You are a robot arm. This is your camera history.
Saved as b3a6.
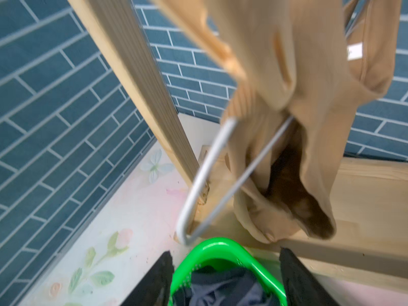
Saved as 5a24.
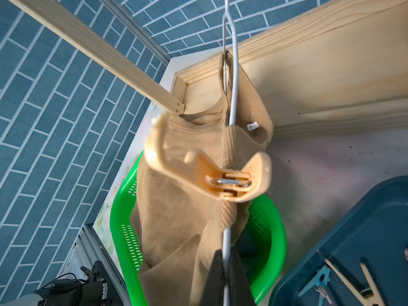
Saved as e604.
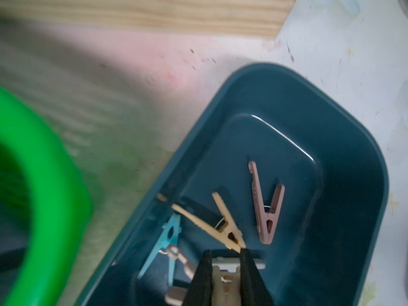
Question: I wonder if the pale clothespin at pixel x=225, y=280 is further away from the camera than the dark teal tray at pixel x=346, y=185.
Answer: no

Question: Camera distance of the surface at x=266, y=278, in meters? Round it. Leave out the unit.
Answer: 0.16

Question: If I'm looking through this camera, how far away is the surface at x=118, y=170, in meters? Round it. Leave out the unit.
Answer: 0.18

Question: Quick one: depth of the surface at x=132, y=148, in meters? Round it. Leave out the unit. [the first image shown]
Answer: 0.61

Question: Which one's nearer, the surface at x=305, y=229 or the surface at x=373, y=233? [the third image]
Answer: surface at x=373, y=233

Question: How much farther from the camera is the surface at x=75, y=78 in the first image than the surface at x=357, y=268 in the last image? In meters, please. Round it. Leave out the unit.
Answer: 0.31

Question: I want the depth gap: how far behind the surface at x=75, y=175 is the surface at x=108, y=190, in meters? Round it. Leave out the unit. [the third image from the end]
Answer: 0.09

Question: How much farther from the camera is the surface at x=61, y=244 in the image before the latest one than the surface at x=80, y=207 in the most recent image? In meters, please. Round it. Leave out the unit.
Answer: 0.61

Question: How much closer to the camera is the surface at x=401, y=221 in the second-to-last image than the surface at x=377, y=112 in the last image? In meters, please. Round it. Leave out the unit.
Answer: 0.04

